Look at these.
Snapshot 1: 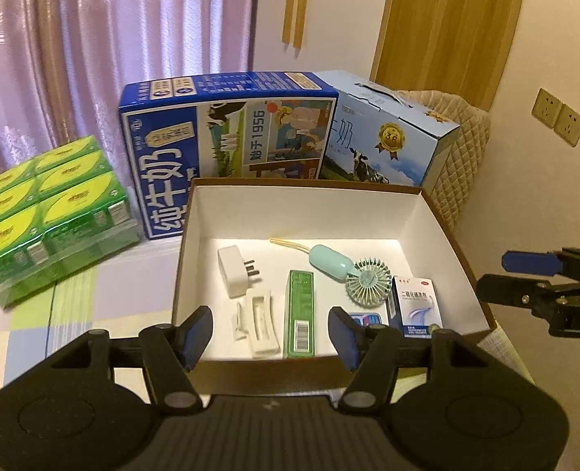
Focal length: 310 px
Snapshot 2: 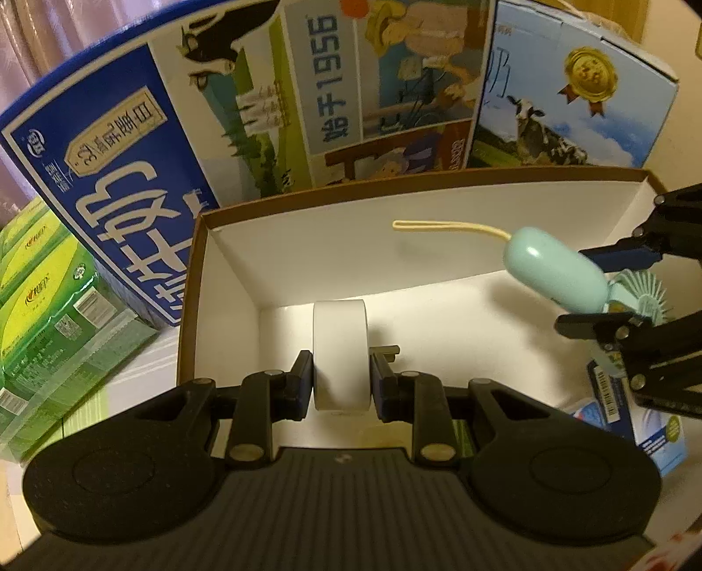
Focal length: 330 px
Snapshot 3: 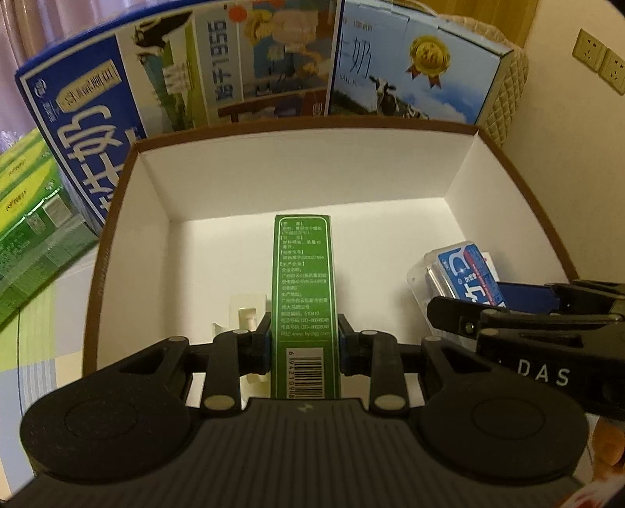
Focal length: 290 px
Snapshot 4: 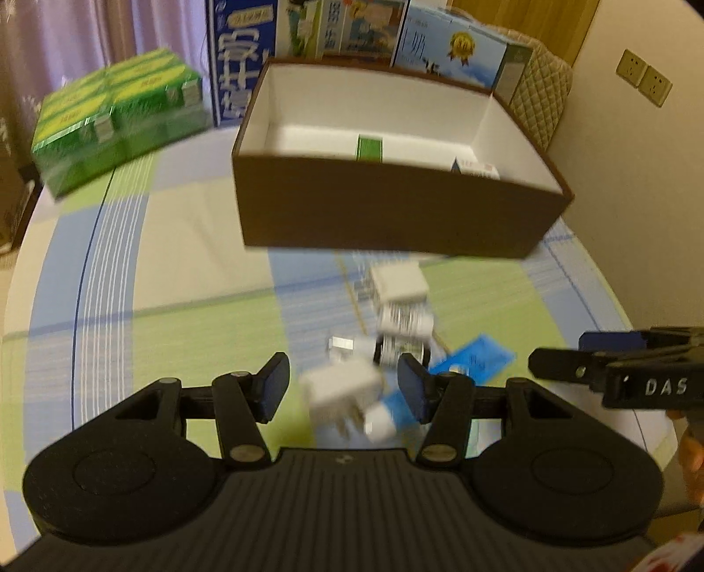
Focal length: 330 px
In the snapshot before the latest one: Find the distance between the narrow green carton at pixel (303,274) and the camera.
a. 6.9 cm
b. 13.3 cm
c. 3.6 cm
b
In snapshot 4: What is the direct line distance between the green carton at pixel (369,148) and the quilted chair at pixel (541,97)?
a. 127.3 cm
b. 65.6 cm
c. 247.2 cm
b
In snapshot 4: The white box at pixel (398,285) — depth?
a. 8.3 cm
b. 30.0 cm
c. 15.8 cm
b
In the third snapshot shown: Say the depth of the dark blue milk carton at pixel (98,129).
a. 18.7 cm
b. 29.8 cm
a
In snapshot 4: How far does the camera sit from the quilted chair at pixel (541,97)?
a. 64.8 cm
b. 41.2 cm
a
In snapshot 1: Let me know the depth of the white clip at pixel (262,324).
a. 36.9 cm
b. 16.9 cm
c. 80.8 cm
a
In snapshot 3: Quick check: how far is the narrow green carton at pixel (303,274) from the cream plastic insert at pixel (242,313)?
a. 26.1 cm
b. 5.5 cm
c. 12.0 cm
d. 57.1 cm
c
